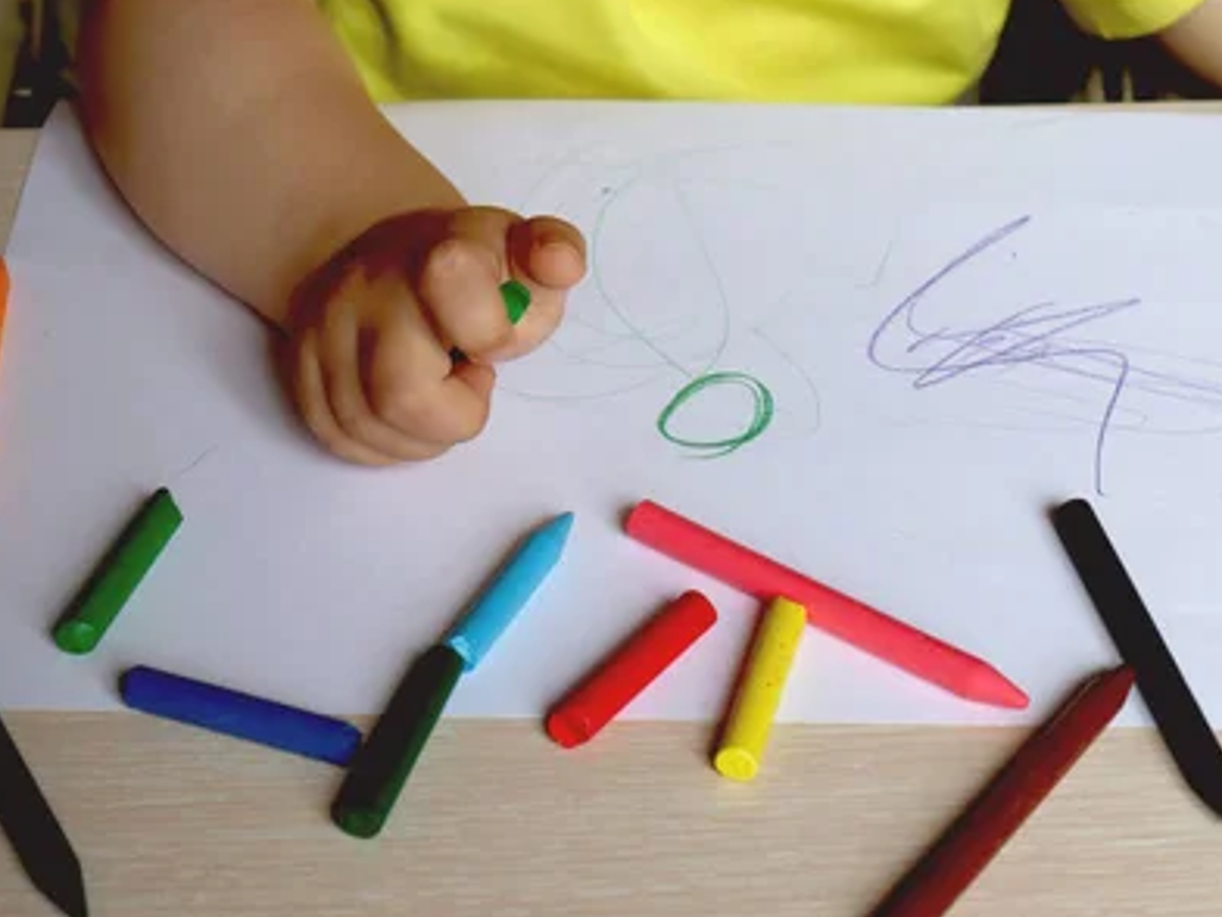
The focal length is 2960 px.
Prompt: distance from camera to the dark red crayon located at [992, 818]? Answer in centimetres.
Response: about 54.3 cm

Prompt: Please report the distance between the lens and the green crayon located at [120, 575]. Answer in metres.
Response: about 0.577 m

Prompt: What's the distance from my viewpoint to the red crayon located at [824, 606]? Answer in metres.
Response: about 0.580 m

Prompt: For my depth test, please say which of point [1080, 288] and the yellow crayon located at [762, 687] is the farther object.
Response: point [1080, 288]

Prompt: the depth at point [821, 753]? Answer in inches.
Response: about 22.1 in

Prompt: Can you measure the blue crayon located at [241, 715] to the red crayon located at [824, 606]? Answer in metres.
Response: about 0.114 m

